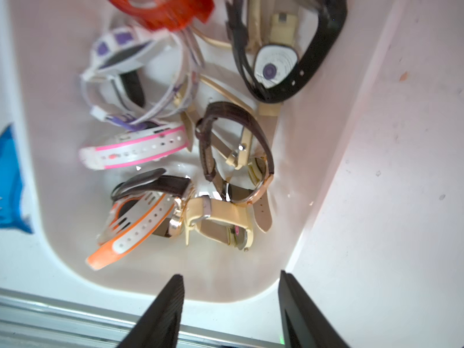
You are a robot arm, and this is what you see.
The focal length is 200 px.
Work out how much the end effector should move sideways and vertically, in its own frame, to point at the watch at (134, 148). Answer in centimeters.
left by 6.1 cm and up by 4.8 cm
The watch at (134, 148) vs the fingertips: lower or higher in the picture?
higher
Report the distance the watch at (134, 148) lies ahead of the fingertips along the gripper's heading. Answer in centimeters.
4.8 cm
